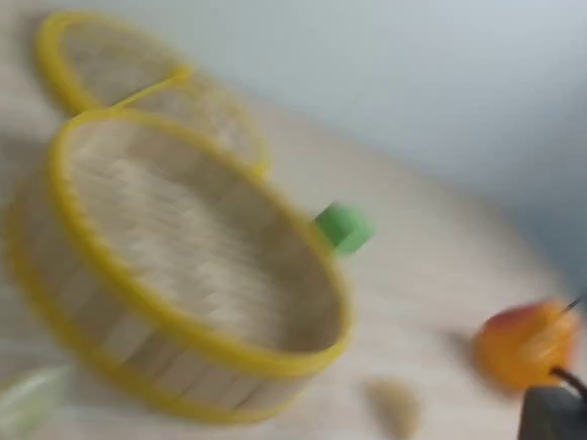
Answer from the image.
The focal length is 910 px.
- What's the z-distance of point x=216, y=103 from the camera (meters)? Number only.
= 0.798
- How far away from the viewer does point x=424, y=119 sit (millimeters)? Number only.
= 1065
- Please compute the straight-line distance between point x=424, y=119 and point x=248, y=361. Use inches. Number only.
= 26.7
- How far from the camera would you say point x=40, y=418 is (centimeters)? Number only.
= 38.7
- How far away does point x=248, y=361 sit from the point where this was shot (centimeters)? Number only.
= 43.7
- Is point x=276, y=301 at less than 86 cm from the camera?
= yes
